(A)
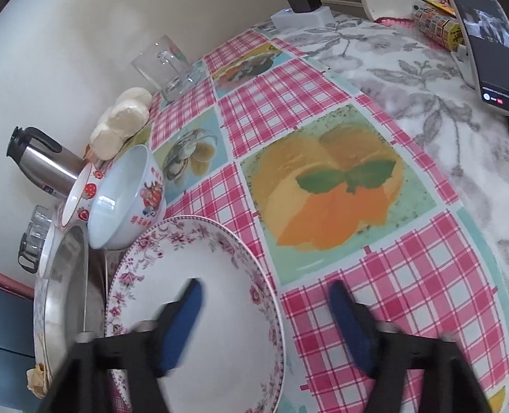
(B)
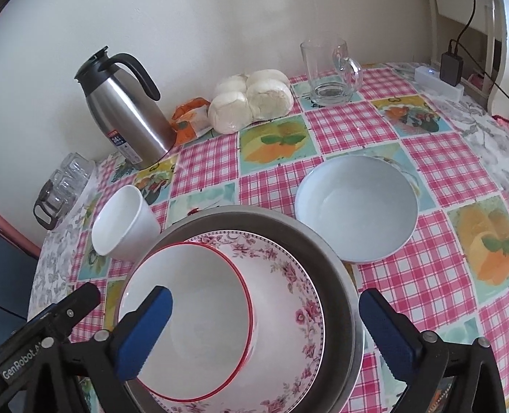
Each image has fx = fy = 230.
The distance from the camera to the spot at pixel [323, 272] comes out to 6.2 inches.
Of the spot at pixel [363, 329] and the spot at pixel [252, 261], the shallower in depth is the spot at pixel [363, 329].
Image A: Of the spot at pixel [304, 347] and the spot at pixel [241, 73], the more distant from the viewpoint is the spot at pixel [241, 73].
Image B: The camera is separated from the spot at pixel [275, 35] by 16.5 inches.
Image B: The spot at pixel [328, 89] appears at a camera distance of 13.4 inches.
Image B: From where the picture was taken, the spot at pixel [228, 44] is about 17.0 inches away.
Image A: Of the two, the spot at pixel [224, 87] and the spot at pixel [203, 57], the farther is the spot at pixel [203, 57].
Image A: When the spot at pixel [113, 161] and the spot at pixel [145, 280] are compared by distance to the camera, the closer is the spot at pixel [145, 280].
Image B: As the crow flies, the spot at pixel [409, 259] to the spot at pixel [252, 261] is 6.3 inches.
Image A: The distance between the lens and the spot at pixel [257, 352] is 4.6 inches.
